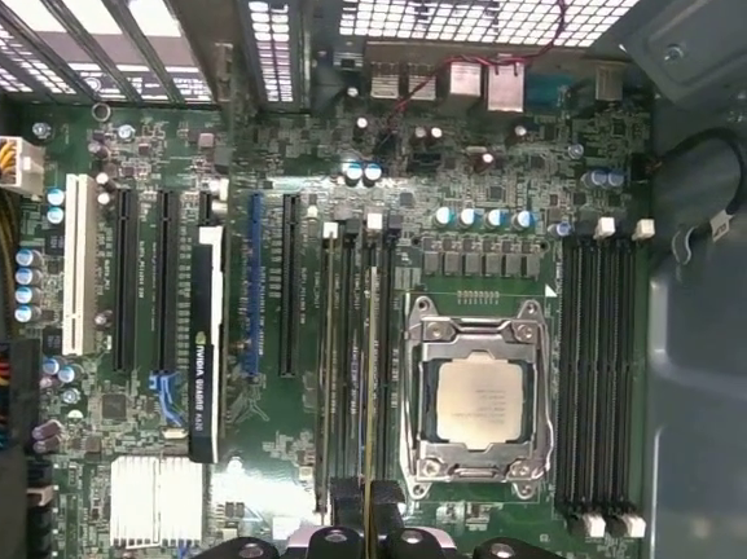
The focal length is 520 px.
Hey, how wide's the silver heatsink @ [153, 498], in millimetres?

44 millimetres

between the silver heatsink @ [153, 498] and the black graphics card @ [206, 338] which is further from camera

the silver heatsink

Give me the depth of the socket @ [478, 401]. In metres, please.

0.256 metres

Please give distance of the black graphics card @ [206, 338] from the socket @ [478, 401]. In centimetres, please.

14.2 centimetres

